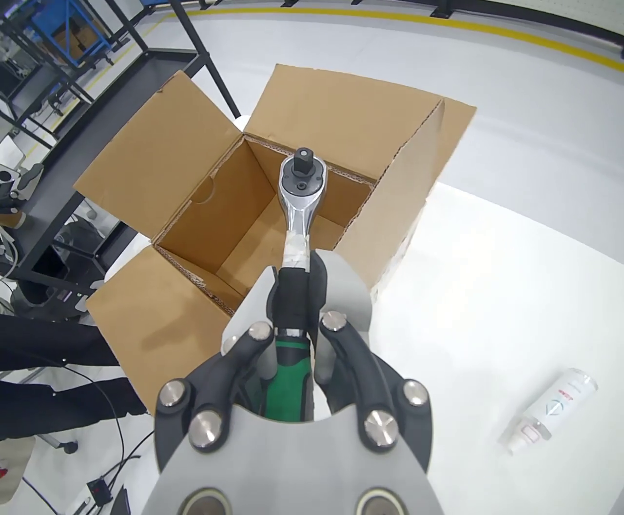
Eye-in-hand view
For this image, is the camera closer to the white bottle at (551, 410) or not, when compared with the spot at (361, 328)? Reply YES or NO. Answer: NO.
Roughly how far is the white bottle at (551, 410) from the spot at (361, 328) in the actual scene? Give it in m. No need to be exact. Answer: About 0.36 m.
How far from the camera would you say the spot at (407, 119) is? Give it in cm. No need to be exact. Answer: About 29 cm.
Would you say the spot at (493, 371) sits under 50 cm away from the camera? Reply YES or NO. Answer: YES.
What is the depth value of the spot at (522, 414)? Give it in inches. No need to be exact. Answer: About 11 in.
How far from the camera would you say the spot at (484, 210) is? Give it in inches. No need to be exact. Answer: About 16 in.
